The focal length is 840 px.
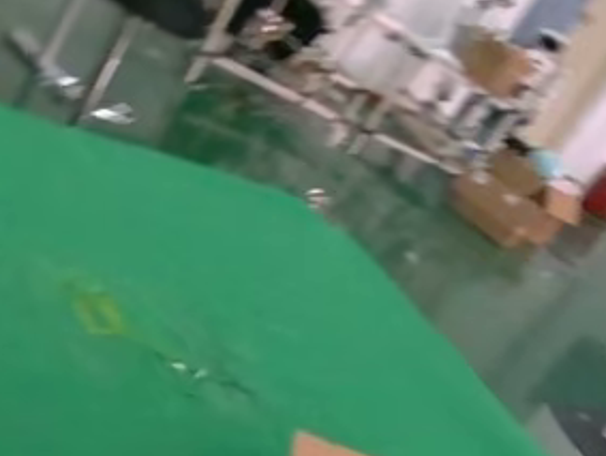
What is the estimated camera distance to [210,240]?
0.759 m

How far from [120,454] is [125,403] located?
0.153 feet

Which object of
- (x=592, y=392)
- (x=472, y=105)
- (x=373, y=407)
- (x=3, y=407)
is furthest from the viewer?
(x=472, y=105)

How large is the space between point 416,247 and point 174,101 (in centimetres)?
134.9

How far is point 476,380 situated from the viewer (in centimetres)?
82.4

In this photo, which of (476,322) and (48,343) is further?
(476,322)

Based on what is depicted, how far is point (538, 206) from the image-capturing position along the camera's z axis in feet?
16.904

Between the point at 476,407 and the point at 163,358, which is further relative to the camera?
the point at 476,407

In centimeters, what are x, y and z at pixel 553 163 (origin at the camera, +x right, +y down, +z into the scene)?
(158.6, -40.2, 530.1)

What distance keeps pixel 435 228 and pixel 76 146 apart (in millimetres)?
3923

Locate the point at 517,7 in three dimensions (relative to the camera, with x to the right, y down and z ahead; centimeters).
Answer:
(140.0, -143.1, 555.3)

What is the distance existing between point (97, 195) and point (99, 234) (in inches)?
2.53

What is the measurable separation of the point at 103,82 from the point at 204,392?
2.266 m

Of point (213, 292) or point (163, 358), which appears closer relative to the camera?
point (163, 358)

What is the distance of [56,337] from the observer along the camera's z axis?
50.9 cm

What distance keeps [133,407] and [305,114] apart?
14.426ft

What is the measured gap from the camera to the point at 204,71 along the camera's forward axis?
4.550 meters

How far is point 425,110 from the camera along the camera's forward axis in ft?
17.763

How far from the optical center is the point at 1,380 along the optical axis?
44.9cm

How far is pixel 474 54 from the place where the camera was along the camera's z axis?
5148mm

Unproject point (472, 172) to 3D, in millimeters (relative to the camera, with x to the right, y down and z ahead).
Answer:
(1047, -338, 5201)

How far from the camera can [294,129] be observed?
4.724 m

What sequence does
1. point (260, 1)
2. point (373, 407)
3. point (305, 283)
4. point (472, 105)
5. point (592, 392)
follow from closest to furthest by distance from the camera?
point (373, 407) → point (305, 283) → point (592, 392) → point (260, 1) → point (472, 105)
